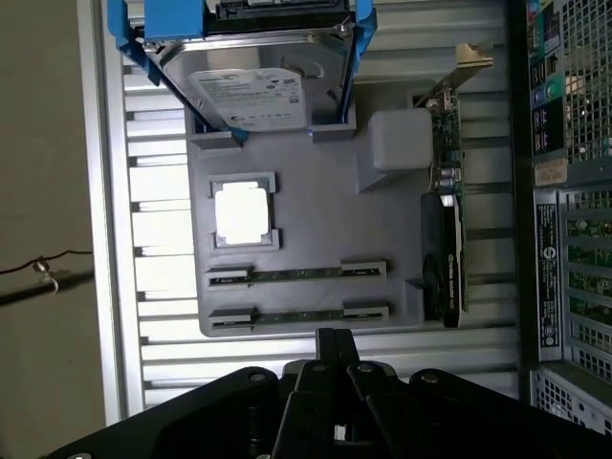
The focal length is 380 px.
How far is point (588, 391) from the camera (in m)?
0.26
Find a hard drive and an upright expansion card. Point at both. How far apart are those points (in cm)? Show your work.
Hard drive: at (254, 95), depth ≈ 23.1 cm
Upright expansion card: at (442, 238), depth ≈ 24.7 cm
Difference in the image plane ≈ 15.0 cm
Depth difference = 24.7 - 23.1 = 1.6 cm
Straight-line distance = √(difference in the image plane² + depth difference²) = √(15.0² + 1.6²) = 15.1 cm
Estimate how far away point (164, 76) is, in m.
0.20
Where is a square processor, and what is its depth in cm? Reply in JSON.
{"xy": [242, 212], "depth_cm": 30.5}
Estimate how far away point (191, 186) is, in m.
0.32
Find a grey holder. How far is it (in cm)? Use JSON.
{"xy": [383, 230], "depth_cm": 31.6}
